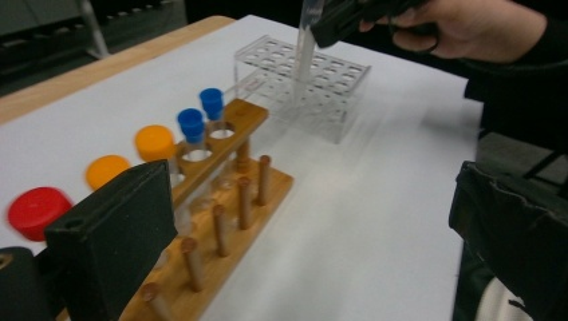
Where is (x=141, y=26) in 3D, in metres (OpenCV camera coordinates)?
(-1.013, -0.959, 2.050)

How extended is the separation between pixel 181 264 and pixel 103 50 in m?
1.816

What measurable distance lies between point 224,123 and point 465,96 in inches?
16.58

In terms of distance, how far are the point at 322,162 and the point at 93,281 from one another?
0.967 feet

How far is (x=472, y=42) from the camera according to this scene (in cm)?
28.6

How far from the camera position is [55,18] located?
1455 millimetres

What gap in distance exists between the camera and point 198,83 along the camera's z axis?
440 millimetres

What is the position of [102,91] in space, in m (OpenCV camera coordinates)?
(-0.254, -0.097, 0.404)

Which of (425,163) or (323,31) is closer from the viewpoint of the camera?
(323,31)

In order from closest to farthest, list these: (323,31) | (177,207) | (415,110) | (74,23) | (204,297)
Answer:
(177,207), (204,297), (323,31), (415,110), (74,23)

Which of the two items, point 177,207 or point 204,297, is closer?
point 177,207

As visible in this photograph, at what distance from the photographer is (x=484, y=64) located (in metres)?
0.323

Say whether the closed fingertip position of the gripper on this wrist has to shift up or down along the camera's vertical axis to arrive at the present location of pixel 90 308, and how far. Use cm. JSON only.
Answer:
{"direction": "down", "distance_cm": 2.2}

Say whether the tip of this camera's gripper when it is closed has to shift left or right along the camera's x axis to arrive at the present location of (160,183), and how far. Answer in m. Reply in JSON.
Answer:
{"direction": "left", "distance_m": 0.042}

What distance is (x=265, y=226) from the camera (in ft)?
0.889

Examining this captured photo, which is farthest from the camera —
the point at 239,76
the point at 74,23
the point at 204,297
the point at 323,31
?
the point at 74,23

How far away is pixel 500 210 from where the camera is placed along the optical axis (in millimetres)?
69

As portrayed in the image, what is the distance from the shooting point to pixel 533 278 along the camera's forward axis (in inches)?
2.45

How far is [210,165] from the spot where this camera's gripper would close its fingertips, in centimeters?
11.0

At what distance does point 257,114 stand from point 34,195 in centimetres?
16.4

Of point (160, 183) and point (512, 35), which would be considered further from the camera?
point (512, 35)

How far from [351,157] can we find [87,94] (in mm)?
365

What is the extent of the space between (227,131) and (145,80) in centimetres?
26.6

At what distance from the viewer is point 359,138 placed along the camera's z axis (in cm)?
37.6

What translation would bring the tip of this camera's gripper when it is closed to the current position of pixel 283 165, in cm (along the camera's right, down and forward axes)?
(-1.0, -0.3, 21.7)

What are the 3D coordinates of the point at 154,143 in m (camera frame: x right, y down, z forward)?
(-0.070, -0.009, 0.157)

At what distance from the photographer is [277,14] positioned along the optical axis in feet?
3.976
